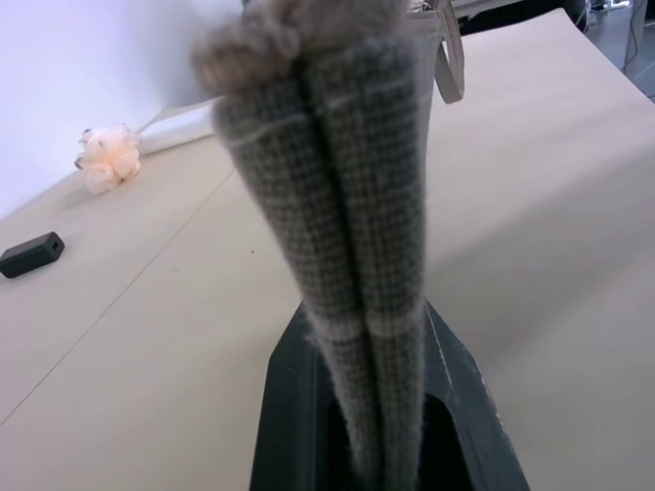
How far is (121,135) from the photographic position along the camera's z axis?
20.34 inches

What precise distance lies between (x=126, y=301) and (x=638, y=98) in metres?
0.43

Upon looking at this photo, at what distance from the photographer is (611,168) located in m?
0.25

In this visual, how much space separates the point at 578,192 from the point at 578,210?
0.73 inches

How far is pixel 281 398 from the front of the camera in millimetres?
60

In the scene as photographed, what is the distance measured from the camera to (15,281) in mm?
409

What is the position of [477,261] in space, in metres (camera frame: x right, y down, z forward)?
(0.080, 0.008, 0.214)

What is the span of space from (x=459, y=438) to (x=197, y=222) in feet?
1.15

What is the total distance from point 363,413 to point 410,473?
0.01 m

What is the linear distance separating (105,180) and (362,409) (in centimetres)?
55.5

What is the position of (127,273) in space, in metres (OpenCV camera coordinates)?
(-0.169, 0.023, 0.334)

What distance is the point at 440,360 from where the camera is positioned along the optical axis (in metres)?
0.07

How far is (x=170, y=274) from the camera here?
31.1 centimetres

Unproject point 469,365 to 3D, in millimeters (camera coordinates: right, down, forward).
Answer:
(23, 19, 65)

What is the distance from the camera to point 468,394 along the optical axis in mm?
60

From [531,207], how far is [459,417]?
0.21 m

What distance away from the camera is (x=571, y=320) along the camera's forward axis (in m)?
0.17

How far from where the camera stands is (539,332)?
16.8 cm
